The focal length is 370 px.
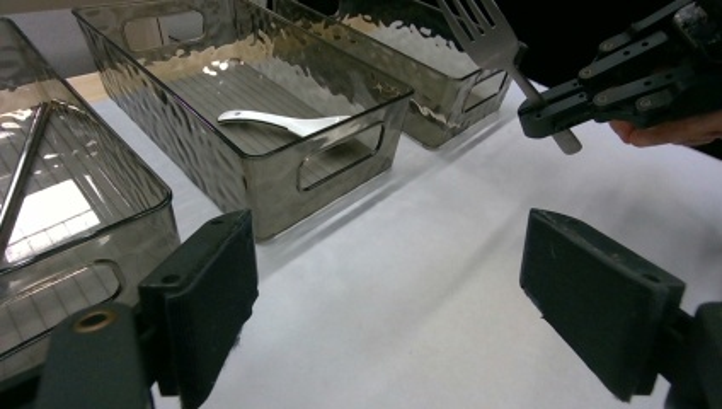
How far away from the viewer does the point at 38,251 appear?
0.739ft

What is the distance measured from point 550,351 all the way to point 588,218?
15.2 centimetres

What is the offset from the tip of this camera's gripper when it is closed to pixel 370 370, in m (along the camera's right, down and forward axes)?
(-0.004, 0.085, 0.092)

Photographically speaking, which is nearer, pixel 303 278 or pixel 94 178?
pixel 303 278

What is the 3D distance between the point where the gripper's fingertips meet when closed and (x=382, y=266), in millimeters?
149

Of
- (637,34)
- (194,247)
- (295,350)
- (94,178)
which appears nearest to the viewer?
(194,247)

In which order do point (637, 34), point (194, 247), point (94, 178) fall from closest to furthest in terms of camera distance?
point (194, 247) → point (637, 34) → point (94, 178)

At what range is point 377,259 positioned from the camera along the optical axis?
0.262m

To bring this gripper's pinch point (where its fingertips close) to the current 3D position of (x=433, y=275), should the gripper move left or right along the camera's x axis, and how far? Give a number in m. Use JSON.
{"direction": "right", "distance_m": 0.041}

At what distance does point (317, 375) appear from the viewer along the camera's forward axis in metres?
0.200

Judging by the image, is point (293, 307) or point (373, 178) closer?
point (293, 307)

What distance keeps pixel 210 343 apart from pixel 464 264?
0.736ft

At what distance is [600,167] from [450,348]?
291mm

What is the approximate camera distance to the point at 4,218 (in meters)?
0.237

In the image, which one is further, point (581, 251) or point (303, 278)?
point (303, 278)

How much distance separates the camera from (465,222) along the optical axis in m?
0.302

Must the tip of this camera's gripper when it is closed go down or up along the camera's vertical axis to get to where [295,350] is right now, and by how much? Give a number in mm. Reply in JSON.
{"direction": "down", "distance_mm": 74}

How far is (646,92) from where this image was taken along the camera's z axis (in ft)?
0.704

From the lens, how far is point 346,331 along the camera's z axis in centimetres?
22.0

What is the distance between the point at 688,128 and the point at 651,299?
0.794 feet

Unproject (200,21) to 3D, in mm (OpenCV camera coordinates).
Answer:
(-172, -196, 391)

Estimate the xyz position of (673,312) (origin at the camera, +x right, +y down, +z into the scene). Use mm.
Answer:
(54, 19, 63)

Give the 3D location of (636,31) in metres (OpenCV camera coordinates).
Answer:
(0.172, -0.109, 0.230)

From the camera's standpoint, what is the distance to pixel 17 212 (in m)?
0.244

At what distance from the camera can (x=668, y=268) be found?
298mm

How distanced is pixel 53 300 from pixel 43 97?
0.218 meters

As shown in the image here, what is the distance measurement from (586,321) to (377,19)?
20.77 inches
